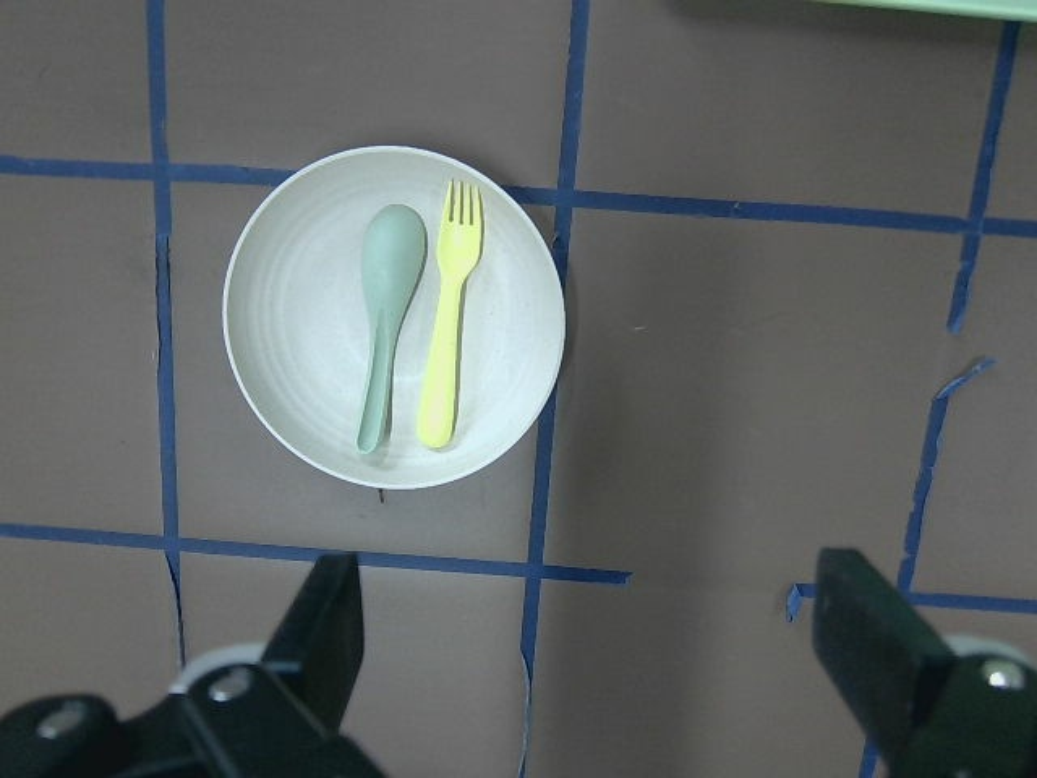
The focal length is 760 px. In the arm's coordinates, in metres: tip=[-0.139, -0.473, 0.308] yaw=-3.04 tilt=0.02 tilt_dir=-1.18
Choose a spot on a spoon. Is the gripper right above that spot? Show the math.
Spoon: pixel (394, 239)
Going straight down, the gripper lands at: (565, 355)
Gap right in the image ≈ -0.097 m
Gap up in the image ≈ 0.071 m
Image right, in the arm's axes = (cos(yaw), sin(yaw)) = (cos(-3.04), sin(-3.04)) = (-0.995, -0.101)
Image up, in the arm's axes = (-sin(yaw), cos(yaw)) = (0.101, -0.995)
Move = gap right × image right + gap up × image up = -0.097 × (-0.995, -0.101) + 0.071 × (0.101, -0.995) = (0.104, -0.061) m
Goal = tip + move = (-0.139, -0.473) + (0.104, -0.061) = (-0.035, -0.534) m
Distance to move = √(0.104² + (-0.061)²) = 0.121 m
Lined up (within 0.02 m)? 0.121 ≥ 0.02, so no
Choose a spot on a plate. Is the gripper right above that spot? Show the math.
Plate: pixel (294, 295)
Going straight down, the gripper lands at: (565, 355)
Gap right in the image ≈ -0.160 m
Gap up in the image ≈ 0.039 m
Image right, in the arm's axes = (cos(yaw), sin(yaw)) = (cos(-3.04), sin(-3.04)) = (-0.995, -0.101)
Image up, in the arm's axes = (-sin(yaw), cos(yaw)) = (0.101, -0.995)
Move = gap right × image right + gap up × image up = -0.160 × (-0.995, -0.101) + 0.039 × (0.101, -0.995) = (0.163, -0.023) m
Goal = tip + move = (-0.139, -0.473) + (0.163, -0.023) = (0.024, -0.496) m
Distance to move = √(0.163² + (-0.023)²) = 0.165 m
Lined up (within 0.02 m)? 0.165 ≥ 0.02, so no
